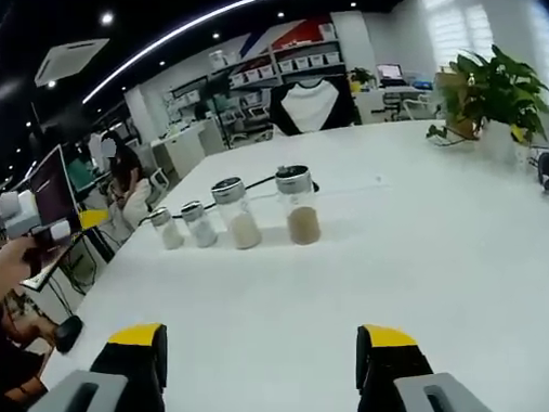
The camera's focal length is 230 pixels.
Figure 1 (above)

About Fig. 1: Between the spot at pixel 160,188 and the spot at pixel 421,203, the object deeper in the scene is the spot at pixel 160,188.
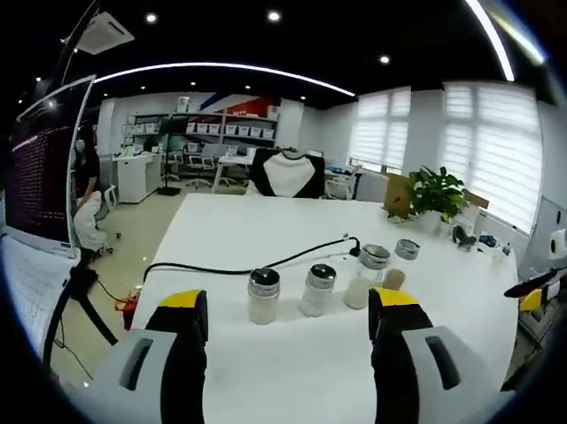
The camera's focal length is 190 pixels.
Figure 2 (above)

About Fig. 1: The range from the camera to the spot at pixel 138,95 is 4.64 metres.
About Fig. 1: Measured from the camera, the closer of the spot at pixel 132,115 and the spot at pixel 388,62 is the spot at pixel 388,62.
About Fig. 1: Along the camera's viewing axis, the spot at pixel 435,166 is 0.49 metres out.
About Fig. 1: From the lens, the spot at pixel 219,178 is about 0.79 metres away.
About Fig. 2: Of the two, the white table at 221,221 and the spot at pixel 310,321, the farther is the white table at 221,221.
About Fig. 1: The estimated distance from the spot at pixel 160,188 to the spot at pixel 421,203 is 2.22 metres.
